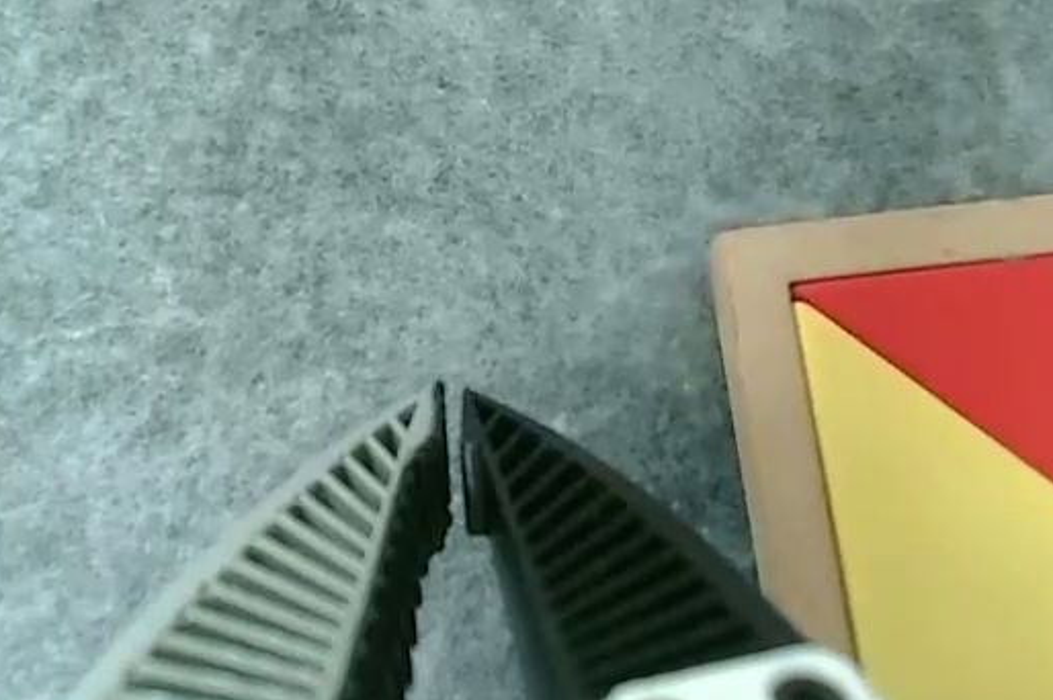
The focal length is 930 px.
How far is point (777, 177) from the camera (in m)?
0.138
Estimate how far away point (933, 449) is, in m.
0.129
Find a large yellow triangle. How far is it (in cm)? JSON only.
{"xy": [1002, 608], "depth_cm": 12.7}
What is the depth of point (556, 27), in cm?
14.0
